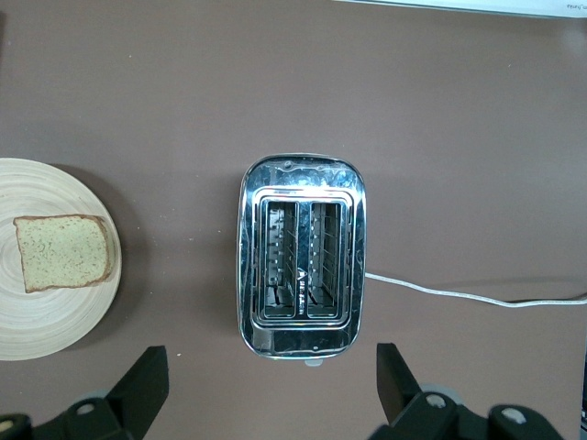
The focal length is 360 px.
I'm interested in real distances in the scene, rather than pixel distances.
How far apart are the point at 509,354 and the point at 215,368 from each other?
532 mm

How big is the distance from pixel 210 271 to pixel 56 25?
0.456 m

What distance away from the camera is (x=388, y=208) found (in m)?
0.613

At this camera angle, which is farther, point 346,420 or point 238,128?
point 346,420

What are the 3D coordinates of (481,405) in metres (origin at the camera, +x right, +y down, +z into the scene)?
(0.342, 0.341, 0.649)

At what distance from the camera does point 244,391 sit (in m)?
0.607

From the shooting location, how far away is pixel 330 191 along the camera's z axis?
1.387ft

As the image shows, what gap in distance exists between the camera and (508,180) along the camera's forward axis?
632 millimetres

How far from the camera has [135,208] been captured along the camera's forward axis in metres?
0.576

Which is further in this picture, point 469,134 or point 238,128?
point 469,134

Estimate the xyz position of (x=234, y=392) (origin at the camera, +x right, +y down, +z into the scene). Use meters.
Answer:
(-0.105, 0.294, 0.605)

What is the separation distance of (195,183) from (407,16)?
45.7 cm

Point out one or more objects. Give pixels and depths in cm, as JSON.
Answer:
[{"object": "plate", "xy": [37, 316], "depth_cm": 55.2}]

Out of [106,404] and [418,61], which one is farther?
[418,61]

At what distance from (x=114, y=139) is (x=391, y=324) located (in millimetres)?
559

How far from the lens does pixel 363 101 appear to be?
0.600m

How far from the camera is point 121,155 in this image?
0.569 meters

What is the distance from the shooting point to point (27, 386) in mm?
575
